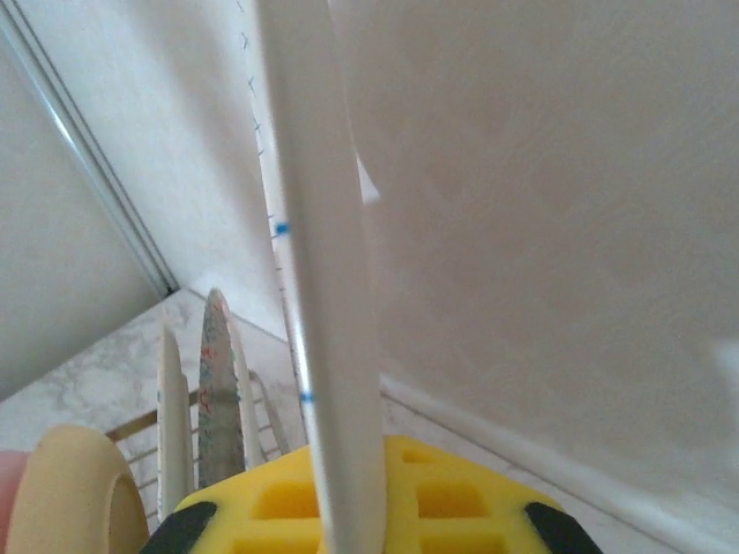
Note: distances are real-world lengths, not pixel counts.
How far is the spot at pixel x=241, y=79 away from the spot at pixel x=686, y=371?
0.332 m.
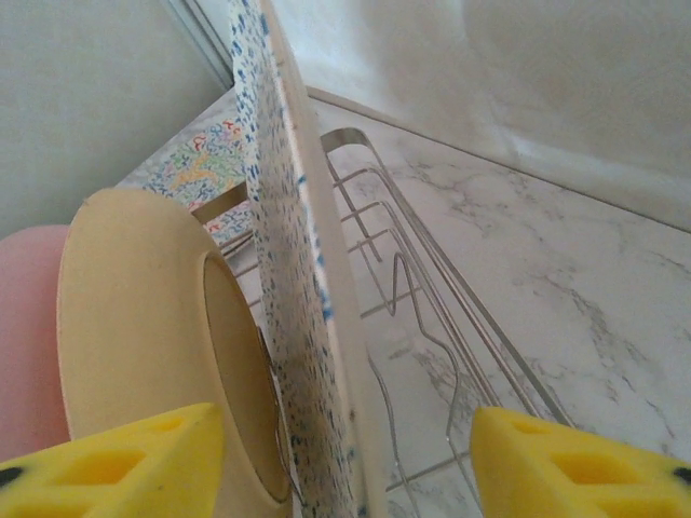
How far is the spot at pixel x=385, y=439 away from the spot at pixel x=429, y=499?
0.042 m.
